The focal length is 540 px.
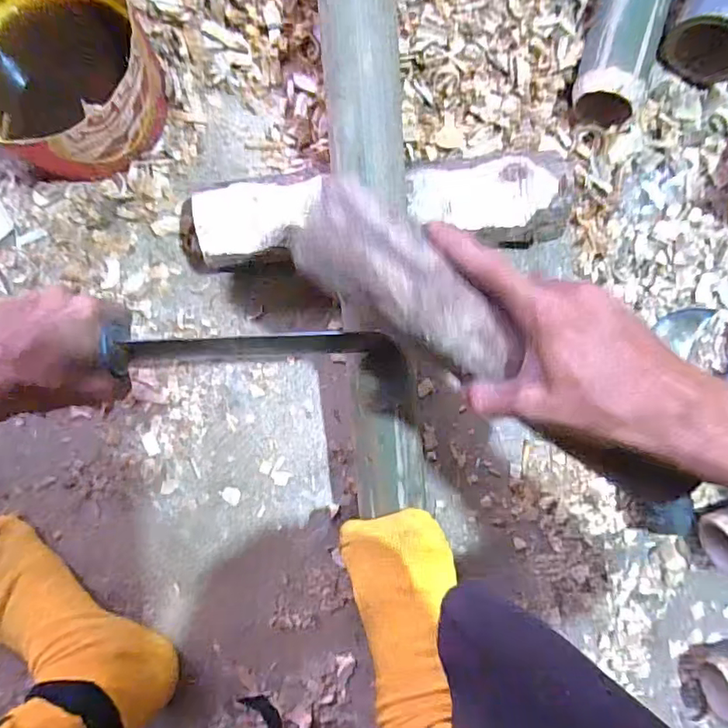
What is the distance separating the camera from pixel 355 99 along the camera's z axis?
38.4 cm

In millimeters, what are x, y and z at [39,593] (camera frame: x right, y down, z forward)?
(-266, 188, 443)

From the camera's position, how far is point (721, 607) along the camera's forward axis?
1.687ft

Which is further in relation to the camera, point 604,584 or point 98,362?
point 604,584

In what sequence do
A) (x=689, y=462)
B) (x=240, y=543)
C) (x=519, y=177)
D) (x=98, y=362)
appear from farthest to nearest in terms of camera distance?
1. (x=240, y=543)
2. (x=519, y=177)
3. (x=98, y=362)
4. (x=689, y=462)

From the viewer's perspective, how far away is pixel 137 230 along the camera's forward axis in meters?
0.471

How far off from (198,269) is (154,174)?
0.088m

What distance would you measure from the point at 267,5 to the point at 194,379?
322mm

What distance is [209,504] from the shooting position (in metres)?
0.489

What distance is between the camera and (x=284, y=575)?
19.49 inches

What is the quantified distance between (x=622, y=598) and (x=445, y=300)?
0.389m

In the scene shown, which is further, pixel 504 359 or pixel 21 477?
pixel 21 477

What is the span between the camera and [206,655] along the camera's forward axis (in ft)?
1.608

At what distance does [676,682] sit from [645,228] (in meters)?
0.430

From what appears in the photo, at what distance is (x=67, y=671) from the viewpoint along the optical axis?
413 millimetres

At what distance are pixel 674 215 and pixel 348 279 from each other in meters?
0.357

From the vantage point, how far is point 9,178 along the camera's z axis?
45.9cm

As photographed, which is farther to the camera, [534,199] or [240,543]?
[240,543]

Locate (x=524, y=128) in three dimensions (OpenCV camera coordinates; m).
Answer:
(0.143, -0.210, 0.483)

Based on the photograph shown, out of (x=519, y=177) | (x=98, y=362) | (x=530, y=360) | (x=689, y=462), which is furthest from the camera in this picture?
(x=519, y=177)

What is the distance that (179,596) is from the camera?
487 mm

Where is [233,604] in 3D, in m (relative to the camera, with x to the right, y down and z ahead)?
(-0.119, 0.220, 0.493)

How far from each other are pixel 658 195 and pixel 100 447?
0.549 metres
